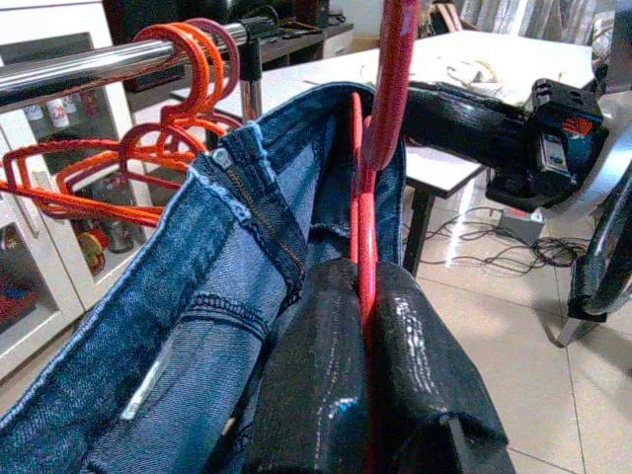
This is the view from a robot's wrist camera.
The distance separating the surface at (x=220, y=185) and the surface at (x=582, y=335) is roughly 1.261 metres.
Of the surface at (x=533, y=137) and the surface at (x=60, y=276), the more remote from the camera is the surface at (x=60, y=276).
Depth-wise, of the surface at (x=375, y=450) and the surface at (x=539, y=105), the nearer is the surface at (x=375, y=450).
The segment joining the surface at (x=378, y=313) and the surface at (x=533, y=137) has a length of 0.145 metres.
